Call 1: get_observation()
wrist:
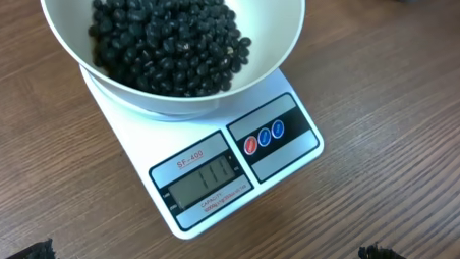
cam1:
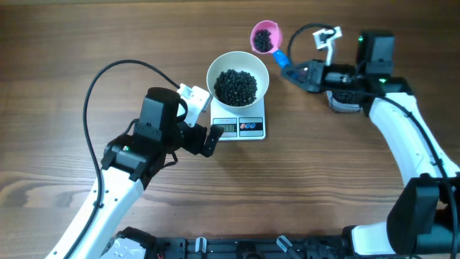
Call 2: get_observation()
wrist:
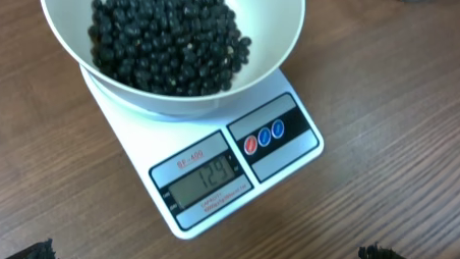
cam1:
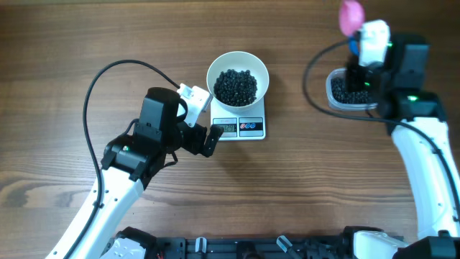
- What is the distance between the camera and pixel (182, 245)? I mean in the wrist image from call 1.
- Around 0.258 m
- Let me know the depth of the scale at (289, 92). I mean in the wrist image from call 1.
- Around 0.296 m
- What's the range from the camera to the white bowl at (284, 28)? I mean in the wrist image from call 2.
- Around 0.236 m
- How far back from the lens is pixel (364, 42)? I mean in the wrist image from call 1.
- Around 0.361 m
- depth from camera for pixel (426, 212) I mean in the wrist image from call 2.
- Around 0.311 m
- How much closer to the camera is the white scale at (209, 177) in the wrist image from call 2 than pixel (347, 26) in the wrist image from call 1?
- 0.102 m
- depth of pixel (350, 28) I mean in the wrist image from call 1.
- Around 0.363 m
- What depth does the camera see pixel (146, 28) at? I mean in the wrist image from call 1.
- Around 0.245 m
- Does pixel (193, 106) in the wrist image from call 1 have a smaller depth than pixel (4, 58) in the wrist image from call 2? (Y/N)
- Y
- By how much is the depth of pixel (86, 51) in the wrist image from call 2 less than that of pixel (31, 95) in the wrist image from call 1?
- 0.040 m
